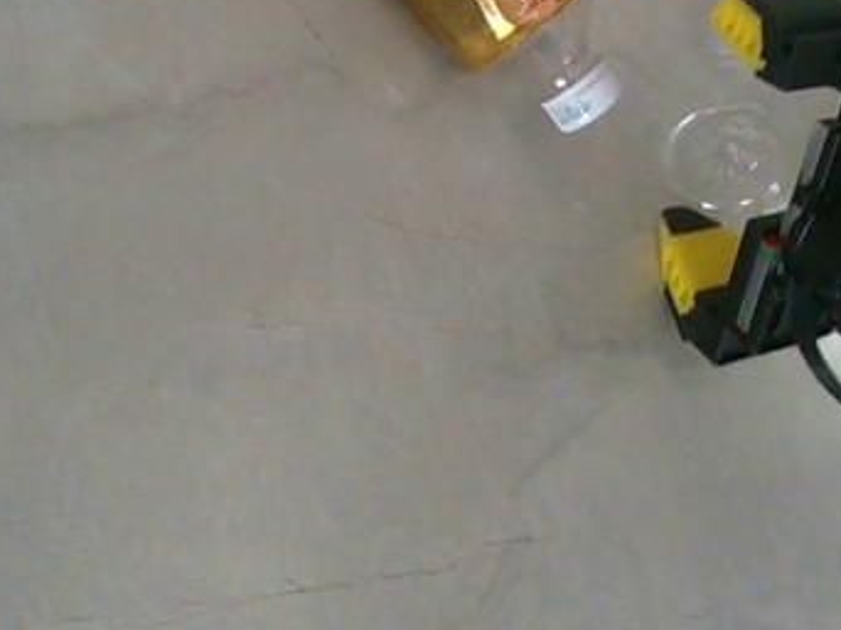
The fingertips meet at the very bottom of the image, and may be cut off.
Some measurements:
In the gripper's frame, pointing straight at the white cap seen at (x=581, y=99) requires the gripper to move down.
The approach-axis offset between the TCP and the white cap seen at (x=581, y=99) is 0.298 m.
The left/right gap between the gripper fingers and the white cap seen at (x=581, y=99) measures 0.052 m to the right.
